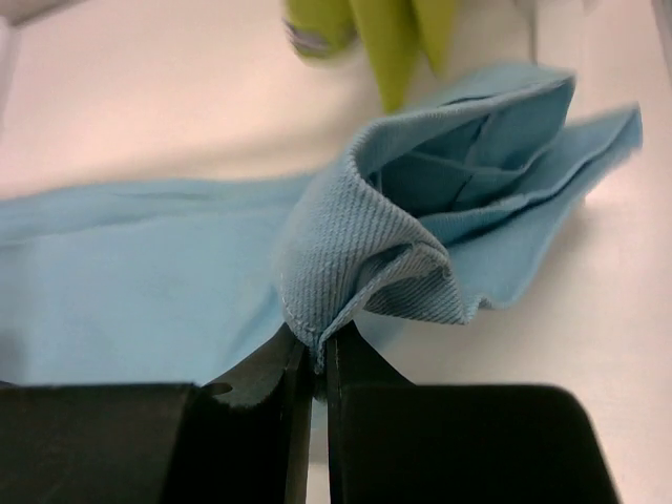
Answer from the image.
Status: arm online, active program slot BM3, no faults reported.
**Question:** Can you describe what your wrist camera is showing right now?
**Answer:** Two dark gripper fingers at the bottom of the view are pinching a piece of light blue ribbed fabric, which is bunched up and folded above them. More of the fabric lies spread out to the left on a pale surface. Blurry yellow-green objects are visible at the top.

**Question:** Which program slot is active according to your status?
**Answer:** BM3

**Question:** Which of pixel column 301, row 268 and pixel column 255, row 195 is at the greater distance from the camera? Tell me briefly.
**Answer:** Pixel column 255, row 195 is the farther one.

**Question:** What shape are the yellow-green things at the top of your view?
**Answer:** Long, with some tapering ends

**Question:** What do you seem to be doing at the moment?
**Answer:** I seem to be picking up or folding a piece of light blue fabric.

